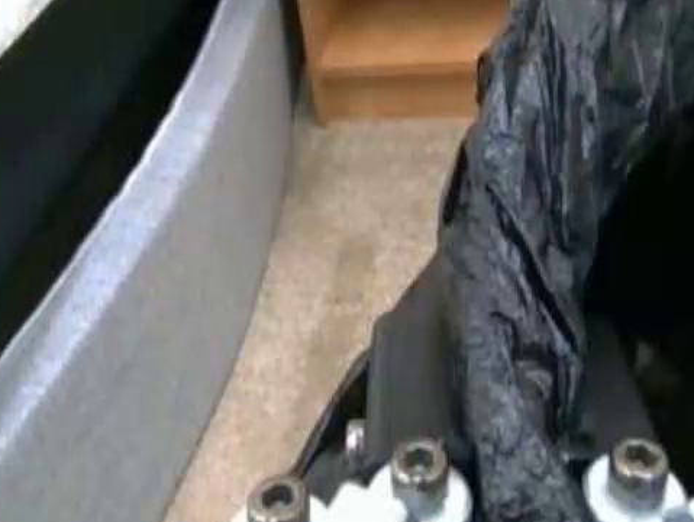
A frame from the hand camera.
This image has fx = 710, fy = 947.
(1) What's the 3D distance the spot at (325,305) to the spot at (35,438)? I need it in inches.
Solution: 13.4 in
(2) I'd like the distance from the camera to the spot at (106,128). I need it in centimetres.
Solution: 62.9 cm
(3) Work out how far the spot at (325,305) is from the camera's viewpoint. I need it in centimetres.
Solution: 76.8 cm
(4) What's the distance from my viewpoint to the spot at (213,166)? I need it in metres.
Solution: 0.688 m
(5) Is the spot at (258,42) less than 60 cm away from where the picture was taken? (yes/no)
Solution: no
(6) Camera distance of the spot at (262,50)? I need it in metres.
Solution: 0.830 m
